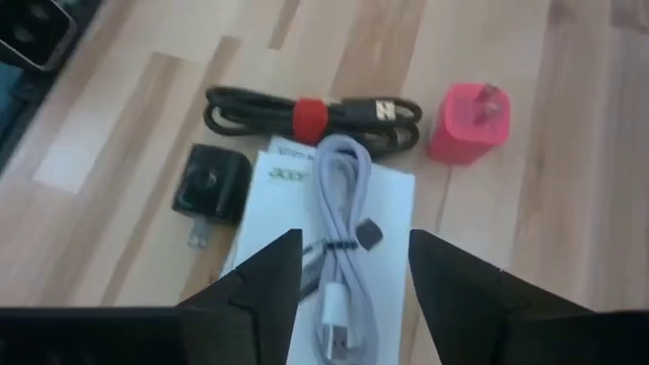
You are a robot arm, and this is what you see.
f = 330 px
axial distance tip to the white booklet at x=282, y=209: 0.057 m.
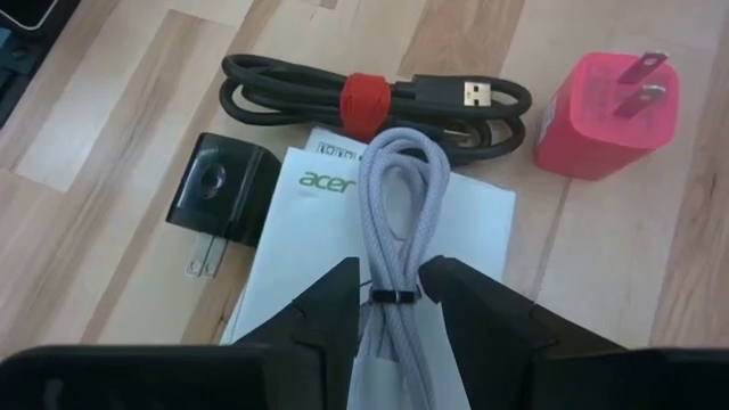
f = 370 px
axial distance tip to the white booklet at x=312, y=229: 0.024 m.
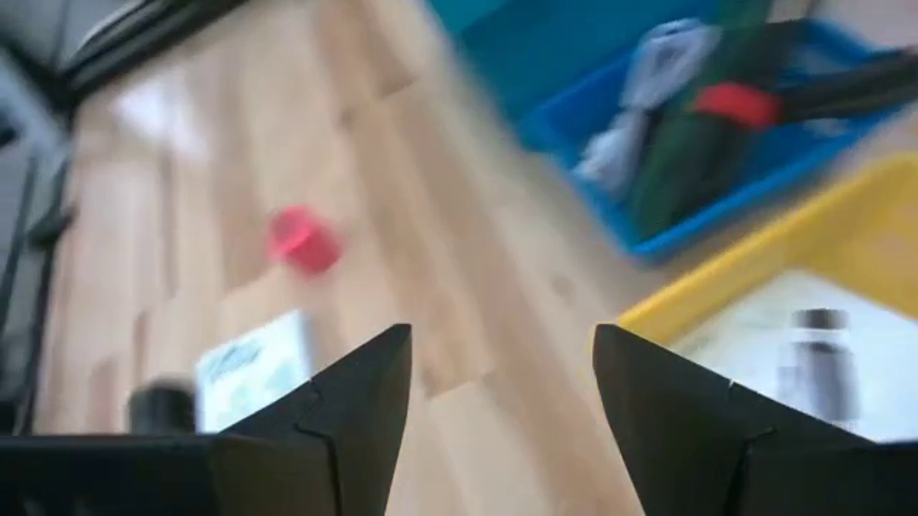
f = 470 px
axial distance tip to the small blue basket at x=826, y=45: 0.167 m.
